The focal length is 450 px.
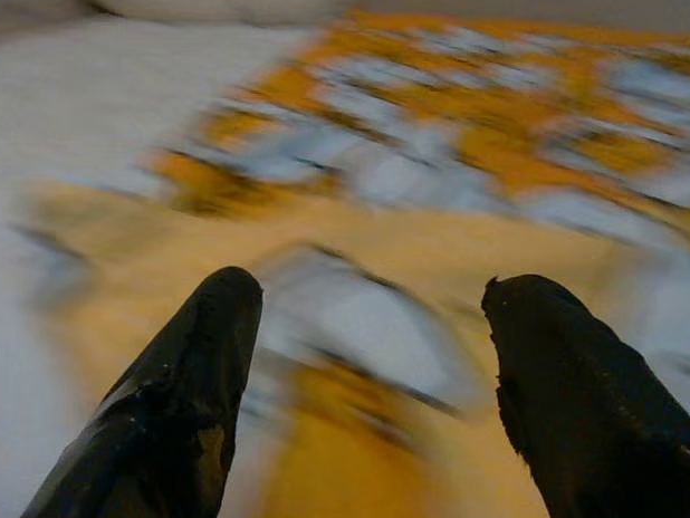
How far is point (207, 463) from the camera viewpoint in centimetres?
6.9

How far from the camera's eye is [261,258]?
1.086ft

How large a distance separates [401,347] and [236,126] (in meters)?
0.440

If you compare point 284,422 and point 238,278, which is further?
point 284,422

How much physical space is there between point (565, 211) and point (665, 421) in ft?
1.332

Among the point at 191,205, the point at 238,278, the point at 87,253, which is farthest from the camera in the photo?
the point at 191,205

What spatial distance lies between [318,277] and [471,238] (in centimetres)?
13.1

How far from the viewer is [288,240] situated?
36.5 cm

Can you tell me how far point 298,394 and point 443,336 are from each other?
0.302ft

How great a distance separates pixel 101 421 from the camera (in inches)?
2.36

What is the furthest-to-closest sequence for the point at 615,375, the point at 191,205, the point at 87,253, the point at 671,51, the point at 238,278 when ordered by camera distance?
the point at 671,51 → the point at 191,205 → the point at 87,253 → the point at 238,278 → the point at 615,375

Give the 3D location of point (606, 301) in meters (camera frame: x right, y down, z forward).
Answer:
(0.177, 0.029, 0.307)

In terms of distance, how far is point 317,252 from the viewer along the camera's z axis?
13.30 inches

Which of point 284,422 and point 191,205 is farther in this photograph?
point 191,205

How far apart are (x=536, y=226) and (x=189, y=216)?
1.007ft

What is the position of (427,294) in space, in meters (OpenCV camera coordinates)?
(0.053, 0.023, 0.293)

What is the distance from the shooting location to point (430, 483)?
20.3 cm

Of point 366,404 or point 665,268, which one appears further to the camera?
point 665,268

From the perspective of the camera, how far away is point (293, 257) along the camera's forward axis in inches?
13.03

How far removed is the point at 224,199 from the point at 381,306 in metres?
0.224

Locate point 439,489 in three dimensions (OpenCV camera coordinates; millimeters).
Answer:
(42, 103, 202)

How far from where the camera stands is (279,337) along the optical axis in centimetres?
25.5

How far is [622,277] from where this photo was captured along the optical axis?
0.330m
